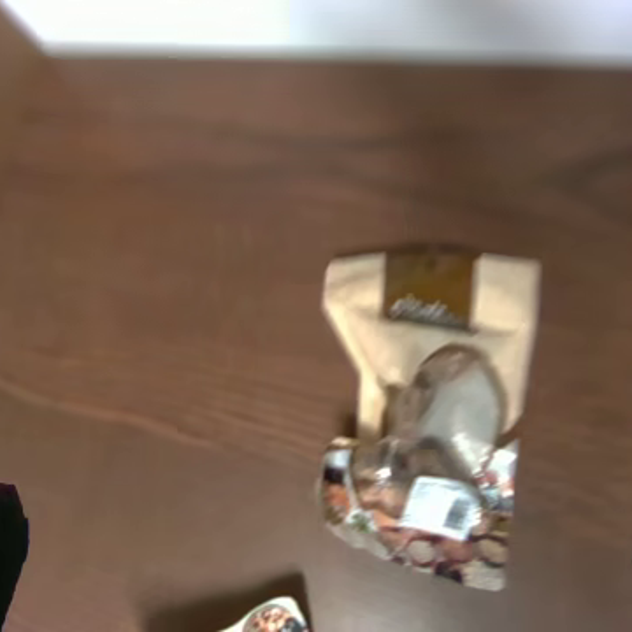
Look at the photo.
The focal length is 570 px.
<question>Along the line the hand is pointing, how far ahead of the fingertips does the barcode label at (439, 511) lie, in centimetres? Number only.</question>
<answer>20.8</answer>
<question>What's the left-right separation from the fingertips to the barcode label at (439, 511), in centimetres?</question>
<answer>9.6 right</answer>
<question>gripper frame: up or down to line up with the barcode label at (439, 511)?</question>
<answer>down</answer>
